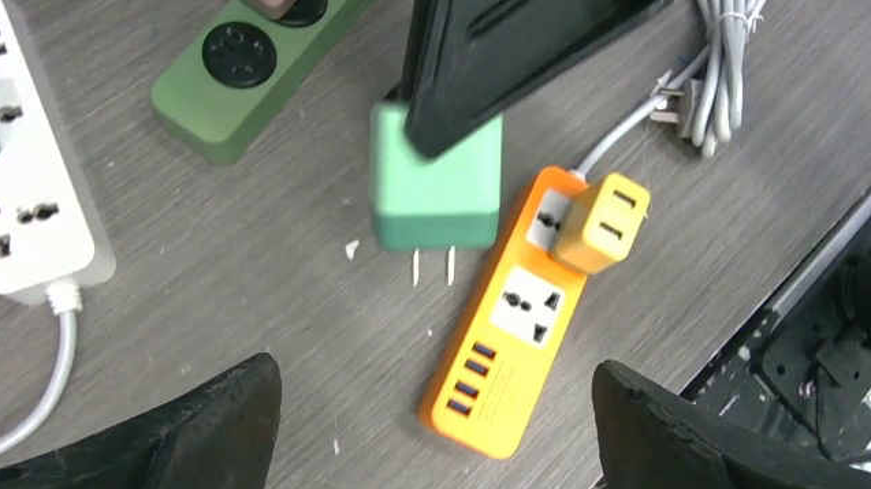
- Suppose a haze effect is added that grows stronger toward the bottom of the picture; which of the orange power strip or the green square plastic plug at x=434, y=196 looks hazier?
1) the green square plastic plug
2) the orange power strip
- 2
- If the items were listed from top to bottom as they appear in the image, would the orange power strip come after the green square plastic plug?
1) no
2) yes
- 2
- If a background remover erased everything farther away than the nearer of the green square plastic plug and the orange power strip, would the green square plastic plug survive?
1) no
2) yes
- 2
